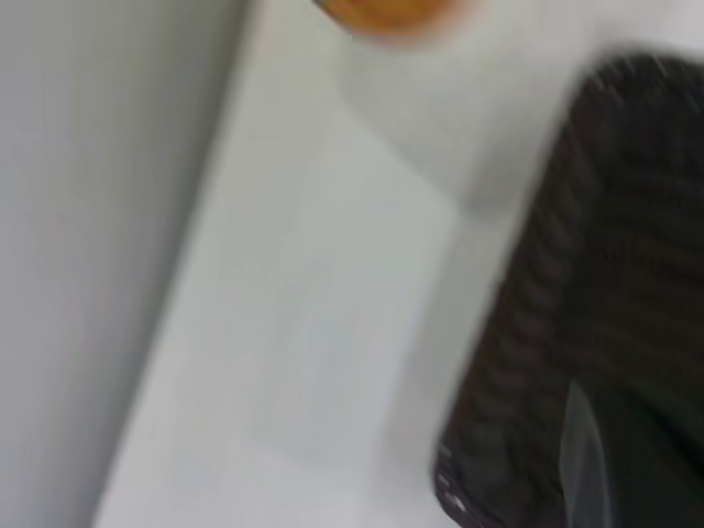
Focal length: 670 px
In this picture, how far from the camera is the surface at (590, 33)? A rough figure will do.
Approximately 51 cm.
Locate a black basket with one point.
(594, 242)
In this picture, how far from the camera is the surface at (261, 377)? A rough figure will do.
57 cm or so.
